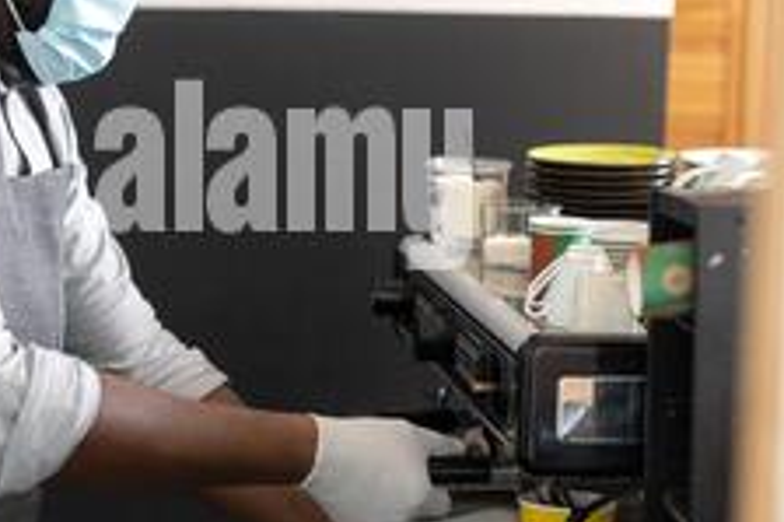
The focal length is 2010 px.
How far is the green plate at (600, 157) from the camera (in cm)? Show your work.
Edge pixels: (527, 152), (673, 157)
Actual span ≈ 15.0 cm
Span in the image = √((673 − 527)² + (157 − 152)²) = 146 px
Depth = focal length × actual span ÷ span in the image = 2010 × 15.0 ÷ 146 = 206.5 cm
